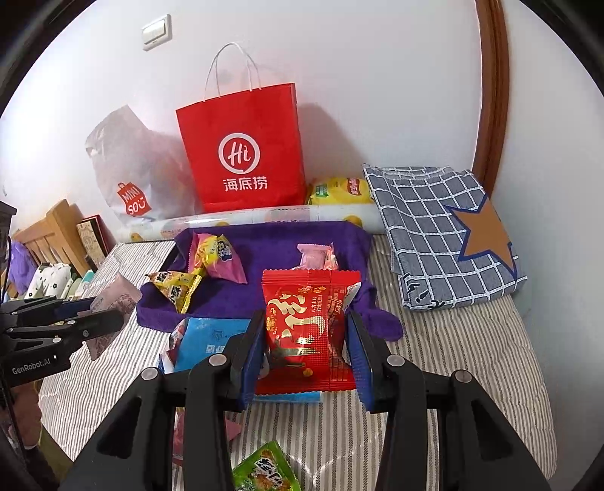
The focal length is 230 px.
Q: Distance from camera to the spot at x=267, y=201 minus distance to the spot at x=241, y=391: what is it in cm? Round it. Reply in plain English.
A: Compared with the spot at x=241, y=391, the spot at x=267, y=201 is farther from the lens by 39 centimetres.
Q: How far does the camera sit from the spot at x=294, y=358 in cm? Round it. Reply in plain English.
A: In this image, the depth of the spot at x=294, y=358 is roughly 9 centimetres.
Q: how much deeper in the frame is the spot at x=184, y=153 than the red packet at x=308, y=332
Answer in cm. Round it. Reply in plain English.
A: From the camera, the spot at x=184, y=153 is more distant than the red packet at x=308, y=332 by 38 centimetres.
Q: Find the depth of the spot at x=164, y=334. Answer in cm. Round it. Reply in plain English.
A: From the look of it, the spot at x=164, y=334 is 29 centimetres from the camera.
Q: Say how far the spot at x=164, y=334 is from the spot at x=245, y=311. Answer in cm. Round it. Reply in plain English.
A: The direct distance between the spot at x=164, y=334 and the spot at x=245, y=311 works out to 14 centimetres.
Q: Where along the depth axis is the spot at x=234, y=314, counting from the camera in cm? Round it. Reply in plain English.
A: From the lens, the spot at x=234, y=314 is about 31 centimetres away.
